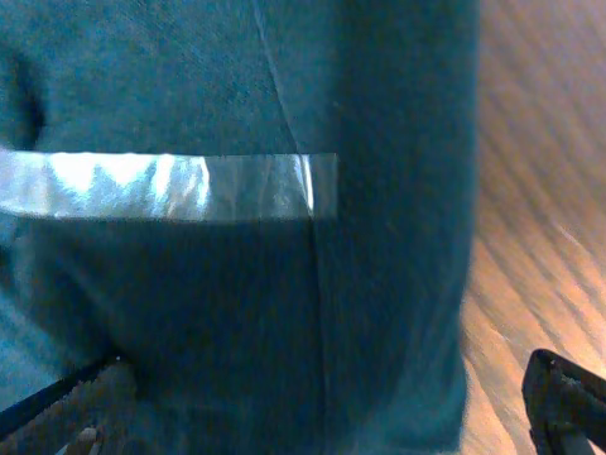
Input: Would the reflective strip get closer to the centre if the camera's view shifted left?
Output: yes
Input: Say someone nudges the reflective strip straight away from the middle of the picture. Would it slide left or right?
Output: left
